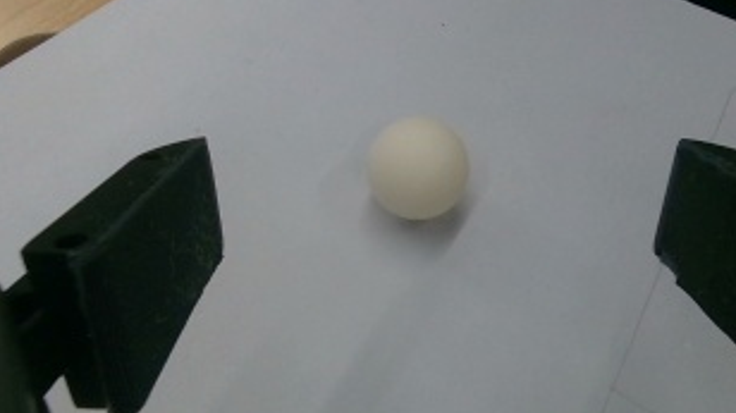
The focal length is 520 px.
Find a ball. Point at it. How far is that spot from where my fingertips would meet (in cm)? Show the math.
Where the fingertips would meet: at (428, 187), depth ~ 10.8 cm
Ball: at (416, 168), depth ~ 18.6 cm
Forward = object depth - fingertip depth = 18.6 - 10.8 = 7.8 cm
Right of the fingertips ~ -0.1 cm
Down from the fingertips ~ -1.0 cm
Straight-line distance = sqrt(forward**2 + right**2 + down**2) = sqrt(7.8**2 + (-0.1)**2 + (-1.0)**2) = 7.9 cm
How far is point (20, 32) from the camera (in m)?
0.289
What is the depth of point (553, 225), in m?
0.220
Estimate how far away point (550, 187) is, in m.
0.231
